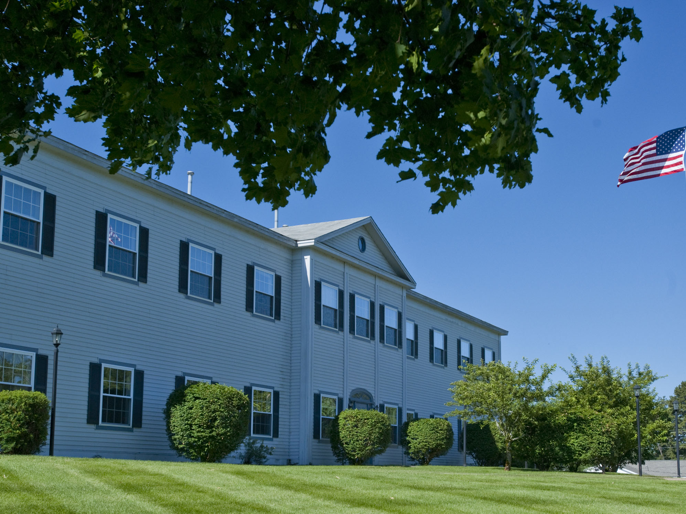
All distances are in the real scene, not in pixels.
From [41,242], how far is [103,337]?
8.53ft

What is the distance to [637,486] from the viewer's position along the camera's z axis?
17.1 meters

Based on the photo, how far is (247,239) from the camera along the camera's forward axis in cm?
2234

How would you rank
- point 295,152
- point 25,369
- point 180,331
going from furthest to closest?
point 180,331 → point 25,369 → point 295,152

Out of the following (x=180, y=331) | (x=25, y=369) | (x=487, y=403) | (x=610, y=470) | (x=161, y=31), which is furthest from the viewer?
(x=610, y=470)

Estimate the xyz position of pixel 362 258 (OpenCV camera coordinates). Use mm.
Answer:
(657, 65, 27243)

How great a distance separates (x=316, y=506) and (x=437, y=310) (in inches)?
894

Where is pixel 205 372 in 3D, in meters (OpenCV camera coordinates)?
(-3.50, 2.93, 20.27)

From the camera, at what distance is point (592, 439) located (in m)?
28.1

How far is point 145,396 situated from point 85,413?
1.88 metres

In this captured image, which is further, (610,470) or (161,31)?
(610,470)

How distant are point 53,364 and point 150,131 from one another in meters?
10.9

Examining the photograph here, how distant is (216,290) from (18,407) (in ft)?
24.6

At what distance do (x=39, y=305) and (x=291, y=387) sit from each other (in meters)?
9.19

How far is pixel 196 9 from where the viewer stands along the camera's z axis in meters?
4.61

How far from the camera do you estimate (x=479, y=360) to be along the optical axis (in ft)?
121

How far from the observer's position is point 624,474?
25.3m

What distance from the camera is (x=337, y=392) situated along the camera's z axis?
24.8m

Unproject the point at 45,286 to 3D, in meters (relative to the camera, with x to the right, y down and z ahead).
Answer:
(-6.05, 0.61, 16.24)

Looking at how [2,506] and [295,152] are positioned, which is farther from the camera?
[2,506]

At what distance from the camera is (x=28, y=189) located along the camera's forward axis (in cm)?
1586

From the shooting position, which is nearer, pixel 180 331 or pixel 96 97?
pixel 96 97

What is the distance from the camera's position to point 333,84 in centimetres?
462
